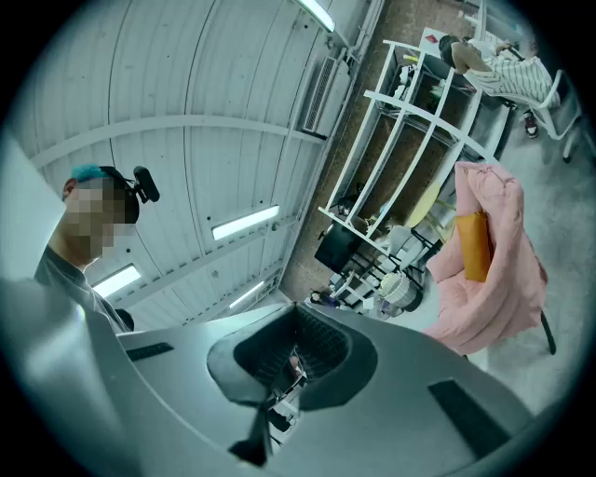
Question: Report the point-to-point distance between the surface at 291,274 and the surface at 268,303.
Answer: About 161 cm

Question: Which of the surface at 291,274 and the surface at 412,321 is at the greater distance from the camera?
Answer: The surface at 291,274

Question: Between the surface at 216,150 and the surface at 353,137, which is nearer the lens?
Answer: The surface at 216,150

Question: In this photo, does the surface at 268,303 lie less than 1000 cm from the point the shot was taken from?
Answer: Yep

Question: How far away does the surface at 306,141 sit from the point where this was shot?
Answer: About 243 cm

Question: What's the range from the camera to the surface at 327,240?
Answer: About 294 cm

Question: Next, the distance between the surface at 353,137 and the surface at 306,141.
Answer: About 88 cm

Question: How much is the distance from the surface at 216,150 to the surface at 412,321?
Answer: About 300 cm

